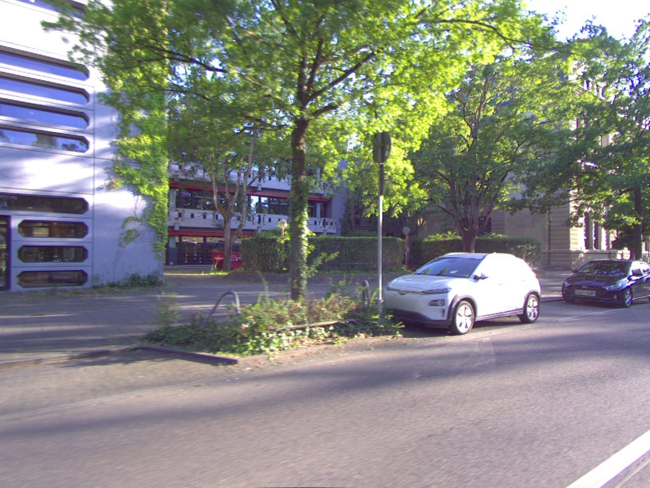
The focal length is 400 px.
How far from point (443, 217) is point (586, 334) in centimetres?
4257

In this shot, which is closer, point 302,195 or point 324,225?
point 302,195

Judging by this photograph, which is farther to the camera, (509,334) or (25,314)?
(25,314)

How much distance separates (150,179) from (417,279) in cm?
1036

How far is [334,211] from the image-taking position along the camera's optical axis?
4813 centimetres

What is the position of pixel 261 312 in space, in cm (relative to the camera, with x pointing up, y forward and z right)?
(-109, 660, -107)

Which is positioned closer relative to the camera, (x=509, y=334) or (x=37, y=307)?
(x=509, y=334)

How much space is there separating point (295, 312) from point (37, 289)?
9.71 m

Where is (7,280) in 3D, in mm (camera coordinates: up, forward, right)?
(-1049, 11484, -9471)

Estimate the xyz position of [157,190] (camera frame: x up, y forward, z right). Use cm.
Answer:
(185, 1400, -601)

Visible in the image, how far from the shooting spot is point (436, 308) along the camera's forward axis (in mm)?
7762

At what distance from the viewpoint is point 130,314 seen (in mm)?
8890

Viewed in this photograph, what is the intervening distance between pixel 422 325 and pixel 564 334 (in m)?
2.59

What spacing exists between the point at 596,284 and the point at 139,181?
50.2 feet

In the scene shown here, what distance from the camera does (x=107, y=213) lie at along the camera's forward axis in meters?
13.1

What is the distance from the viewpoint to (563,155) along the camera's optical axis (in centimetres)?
1681

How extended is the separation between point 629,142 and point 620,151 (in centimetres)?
60

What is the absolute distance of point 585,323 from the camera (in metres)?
8.98

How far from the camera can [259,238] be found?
2043 cm

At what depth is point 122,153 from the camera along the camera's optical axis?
13.4m

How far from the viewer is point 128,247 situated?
531 inches

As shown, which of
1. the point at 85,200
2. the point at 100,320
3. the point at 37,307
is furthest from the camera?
the point at 85,200

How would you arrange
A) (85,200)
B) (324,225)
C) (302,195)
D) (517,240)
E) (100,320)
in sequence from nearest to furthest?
1. (302,195)
2. (100,320)
3. (85,200)
4. (517,240)
5. (324,225)
